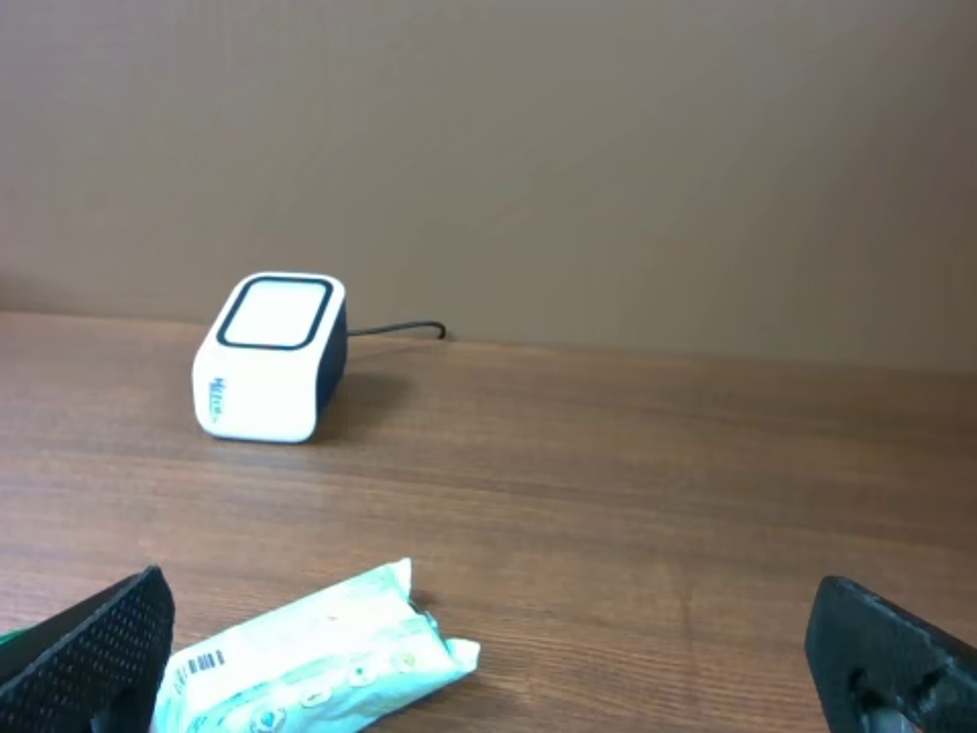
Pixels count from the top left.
Input: Please estimate the fingertips' distance from the wipes packet. I need it in cm. Tell me briefly.
Output: The straight-line distance between the gripper tips and the wipes packet is 19.9 cm.
Input: The white barcode scanner within 100 cm of the fingers' ends?
Output: Yep
